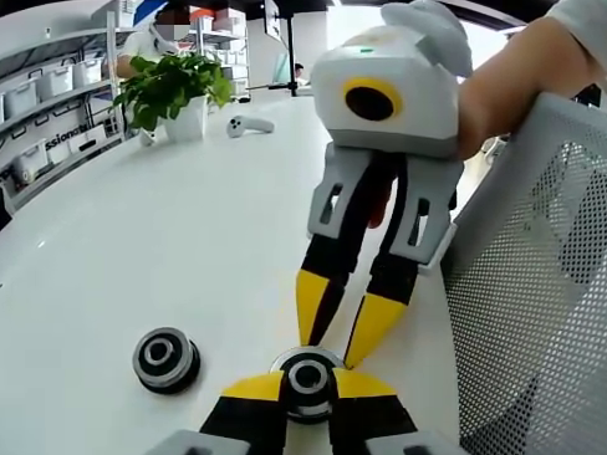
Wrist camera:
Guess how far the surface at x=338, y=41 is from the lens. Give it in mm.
4092
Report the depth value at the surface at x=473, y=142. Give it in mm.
153
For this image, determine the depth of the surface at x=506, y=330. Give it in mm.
127
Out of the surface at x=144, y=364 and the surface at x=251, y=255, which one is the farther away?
surface at x=251, y=255
